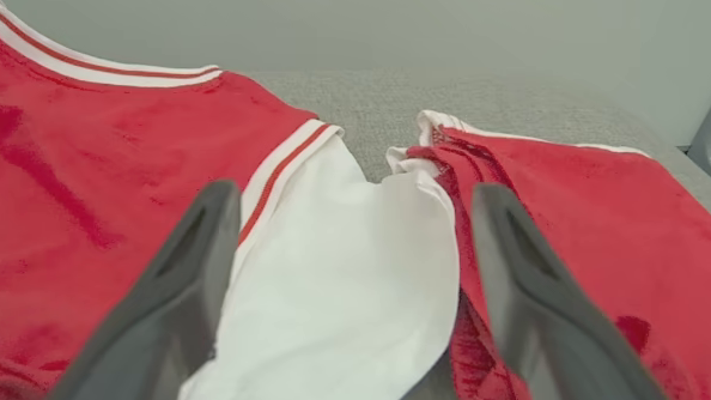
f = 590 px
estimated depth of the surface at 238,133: 27.5 centimeters.
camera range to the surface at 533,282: 8.6 centimeters.
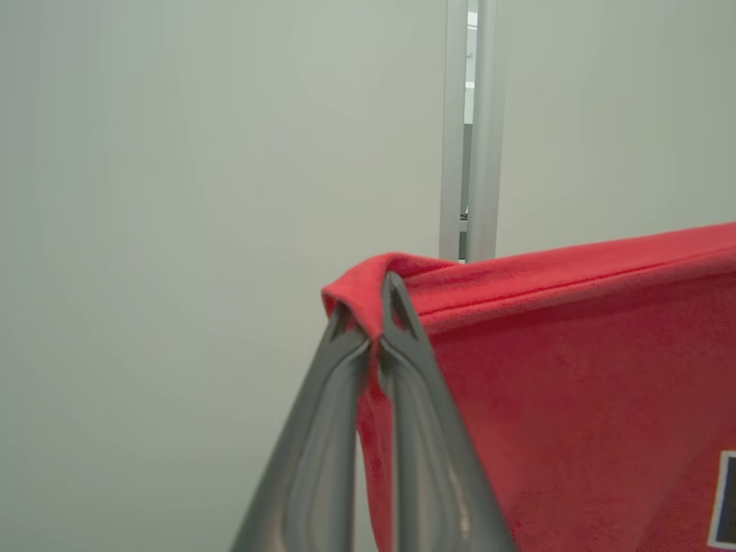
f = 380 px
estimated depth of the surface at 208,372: 46.8 centimeters.
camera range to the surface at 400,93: 45.5 centimeters.
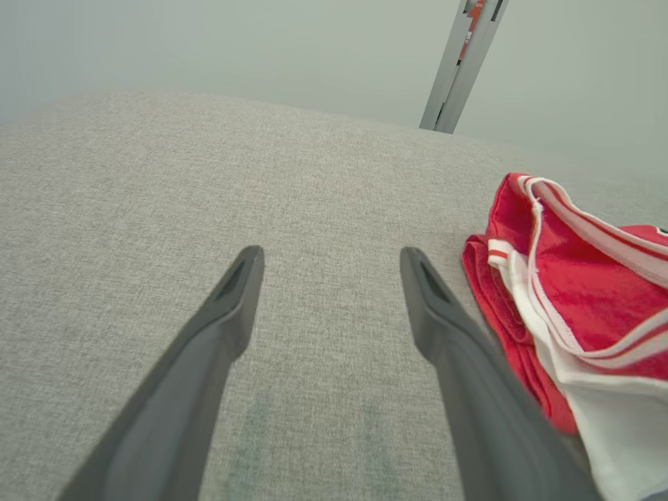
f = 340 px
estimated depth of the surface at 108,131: 28.7 centimeters.
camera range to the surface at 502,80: 64.3 centimeters.
